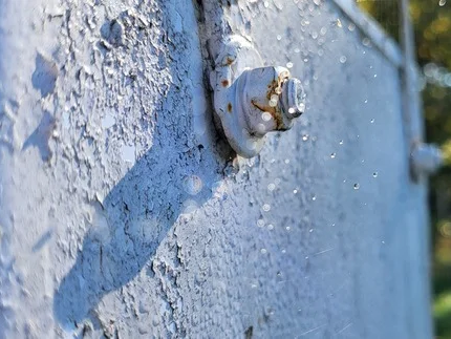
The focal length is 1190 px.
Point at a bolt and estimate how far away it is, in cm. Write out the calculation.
Location: (253, 97)
Endpoints: (232, 36), (262, 145)
Size in the image = sqrt((262 - 232)**2 + (145 - 36)**2) = 113 px
Real size ~ 2.8 cm
Depth = focal length * real size / size in the image = 1190 * 2.8 / 113 = 29.5 cm
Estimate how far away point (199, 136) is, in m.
0.288
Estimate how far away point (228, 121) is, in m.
0.293
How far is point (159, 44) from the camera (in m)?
0.273
